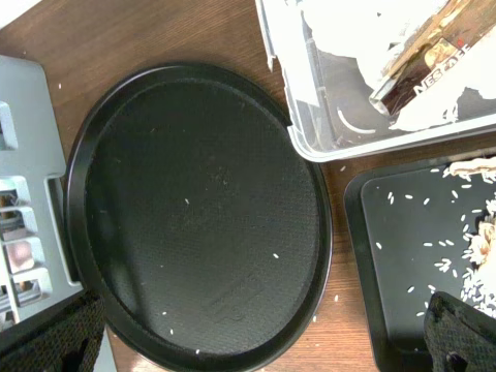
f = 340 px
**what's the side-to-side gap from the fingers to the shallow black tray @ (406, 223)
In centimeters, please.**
right by 12.8

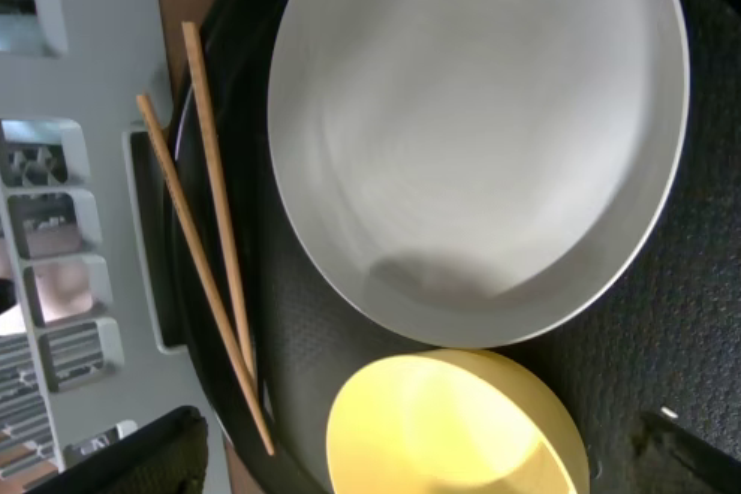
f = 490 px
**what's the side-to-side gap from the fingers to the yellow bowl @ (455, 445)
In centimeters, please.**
right by 2.0

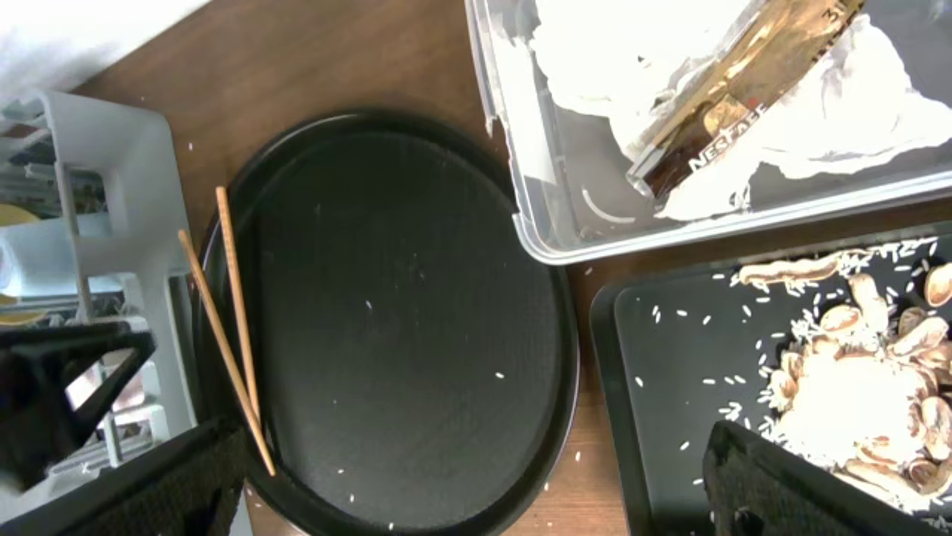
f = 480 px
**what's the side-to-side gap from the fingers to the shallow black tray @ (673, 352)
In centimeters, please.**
right by 12.7

